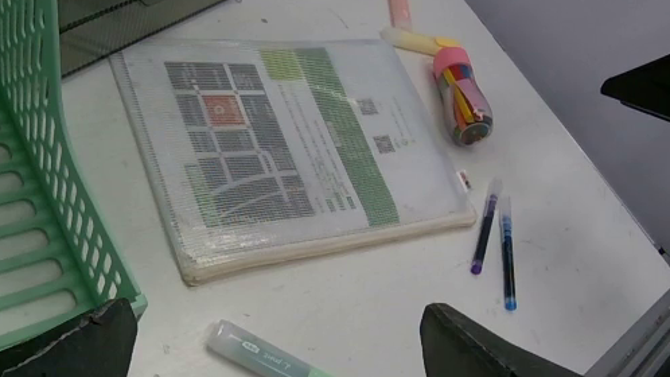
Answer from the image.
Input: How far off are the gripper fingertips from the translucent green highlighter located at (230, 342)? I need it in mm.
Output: 231 mm
